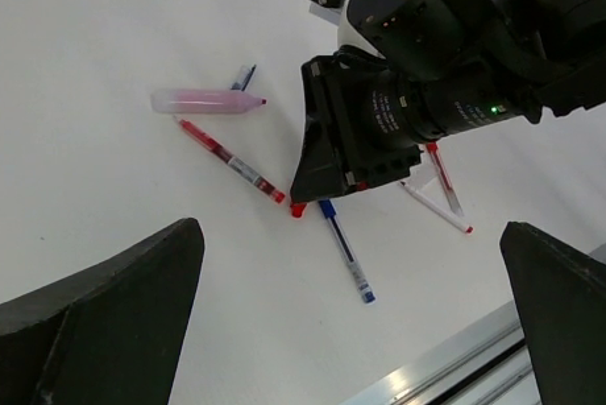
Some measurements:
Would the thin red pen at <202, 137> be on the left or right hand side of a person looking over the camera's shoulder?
left
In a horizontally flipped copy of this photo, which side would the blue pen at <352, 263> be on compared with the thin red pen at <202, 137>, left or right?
left
